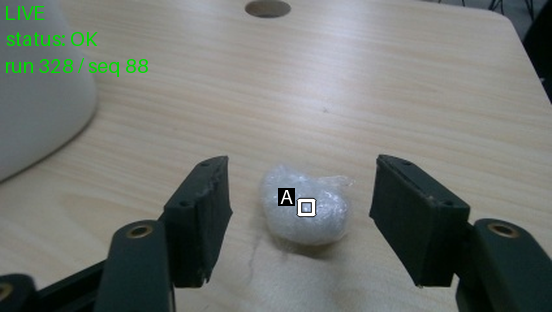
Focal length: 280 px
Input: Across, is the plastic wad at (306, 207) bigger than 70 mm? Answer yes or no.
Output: no
